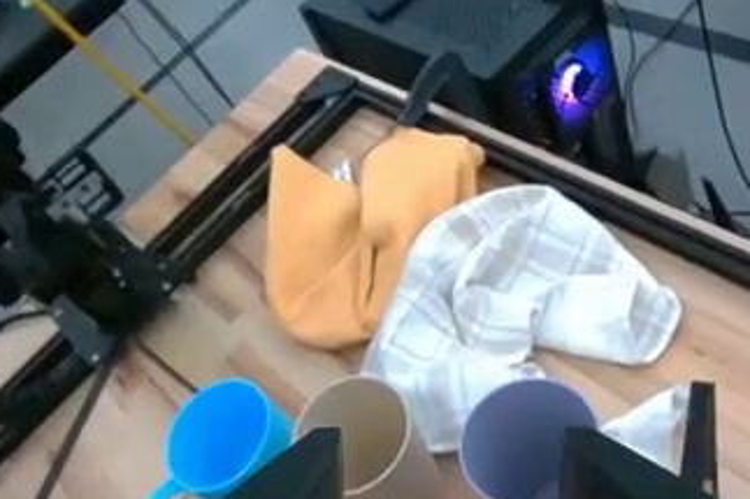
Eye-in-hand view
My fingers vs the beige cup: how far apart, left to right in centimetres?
Lining my fingers up with the beige cup takes a sideways move of 1.0 cm to the left.
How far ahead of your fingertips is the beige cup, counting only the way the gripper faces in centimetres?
Ignoring sideways offset, the beige cup is ahead of the fingertips along the gripper's axis by 29.8 cm.
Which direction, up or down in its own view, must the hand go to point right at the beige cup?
In image space, the end effector points at the beige cup after moving down.
